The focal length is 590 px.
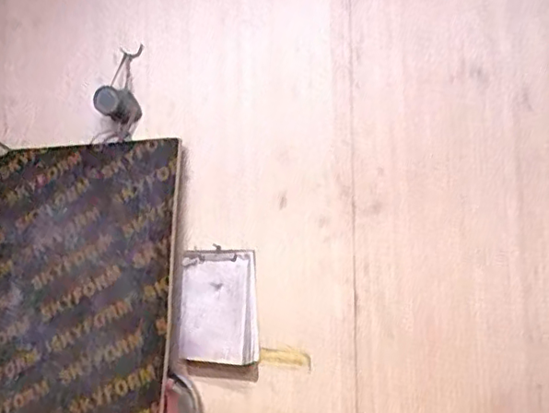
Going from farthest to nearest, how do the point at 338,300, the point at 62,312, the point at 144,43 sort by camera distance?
1. the point at 144,43
2. the point at 62,312
3. the point at 338,300

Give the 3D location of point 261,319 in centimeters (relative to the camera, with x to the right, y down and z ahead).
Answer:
(-3.8, 32.3, 167.9)

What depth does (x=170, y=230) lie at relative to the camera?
1673mm

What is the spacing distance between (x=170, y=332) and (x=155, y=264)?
0.647 ft

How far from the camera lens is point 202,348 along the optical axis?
1.669m

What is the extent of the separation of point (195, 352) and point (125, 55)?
96.8 cm

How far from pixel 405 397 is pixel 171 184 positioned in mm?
877

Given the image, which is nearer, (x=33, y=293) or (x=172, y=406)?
(x=172, y=406)

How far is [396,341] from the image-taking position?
1529mm

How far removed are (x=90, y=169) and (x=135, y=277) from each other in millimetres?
375

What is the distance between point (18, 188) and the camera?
1925 millimetres

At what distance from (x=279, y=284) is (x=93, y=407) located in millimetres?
633

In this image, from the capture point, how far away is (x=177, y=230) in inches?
67.26

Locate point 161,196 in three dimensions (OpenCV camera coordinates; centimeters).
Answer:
(-32.9, -2.8, 170.8)

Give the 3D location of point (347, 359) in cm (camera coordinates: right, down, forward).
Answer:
(19.5, 40.7, 156.4)

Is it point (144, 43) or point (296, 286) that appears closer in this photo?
point (296, 286)

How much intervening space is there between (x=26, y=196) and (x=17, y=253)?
0.601ft

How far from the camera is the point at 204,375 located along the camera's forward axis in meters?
1.696

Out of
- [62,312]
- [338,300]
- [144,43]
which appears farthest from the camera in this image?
[144,43]

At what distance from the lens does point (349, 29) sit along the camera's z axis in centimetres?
158.2

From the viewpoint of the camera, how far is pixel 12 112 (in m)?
2.066

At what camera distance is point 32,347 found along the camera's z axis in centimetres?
176.9

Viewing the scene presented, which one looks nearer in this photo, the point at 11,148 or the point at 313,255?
the point at 313,255
